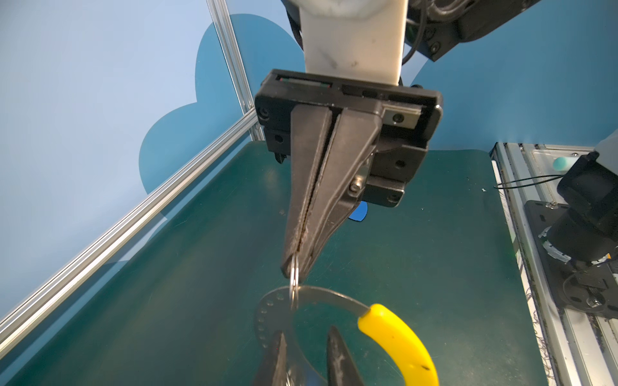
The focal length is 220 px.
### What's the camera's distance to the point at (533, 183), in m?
Depth: 0.437 m.

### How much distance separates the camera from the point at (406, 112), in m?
It's 0.110 m away.

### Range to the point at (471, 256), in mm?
Around 360 mm.

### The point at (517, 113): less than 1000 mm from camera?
Yes

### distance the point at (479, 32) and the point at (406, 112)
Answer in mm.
85 mm

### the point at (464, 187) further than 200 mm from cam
Yes

